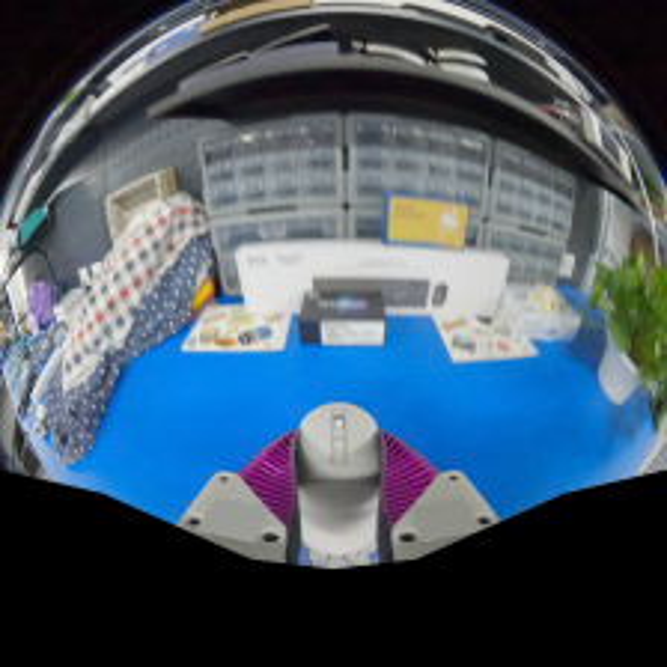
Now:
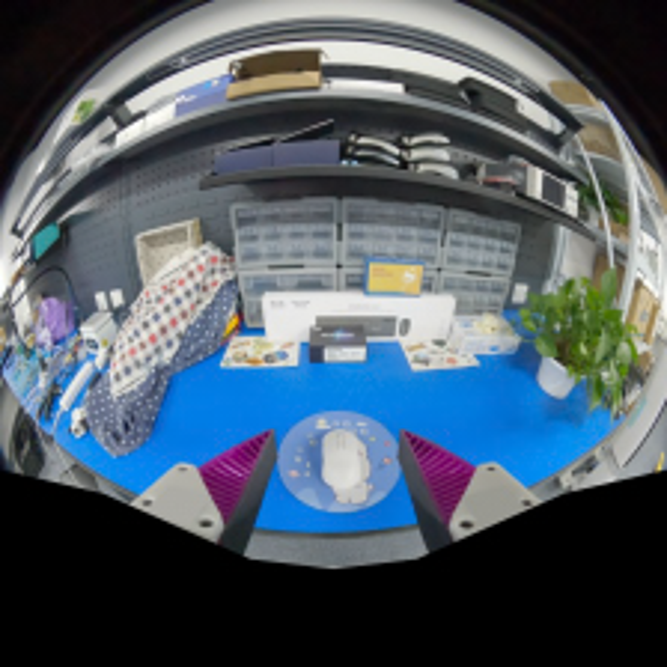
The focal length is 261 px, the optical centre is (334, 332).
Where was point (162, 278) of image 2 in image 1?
[124, 240]
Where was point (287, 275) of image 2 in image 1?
[273, 221]
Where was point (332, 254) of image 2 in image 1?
[335, 190]
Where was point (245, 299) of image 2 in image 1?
[221, 258]
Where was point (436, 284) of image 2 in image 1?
[481, 238]
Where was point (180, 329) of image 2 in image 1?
[132, 301]
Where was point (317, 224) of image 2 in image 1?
[312, 150]
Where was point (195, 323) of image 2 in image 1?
[151, 292]
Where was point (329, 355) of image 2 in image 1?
[327, 335]
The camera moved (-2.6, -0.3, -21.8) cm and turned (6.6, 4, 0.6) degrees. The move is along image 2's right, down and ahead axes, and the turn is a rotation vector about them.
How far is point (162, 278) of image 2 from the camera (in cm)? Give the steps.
Same point in image 1: (124, 240)
Lens distortion: too large to triangulate
Estimated depth ≈ 63.8 cm
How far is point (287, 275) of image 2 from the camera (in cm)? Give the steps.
Same point in image 1: (273, 221)
Lens distortion: too large to triangulate
Estimated depth ≈ 70.1 cm
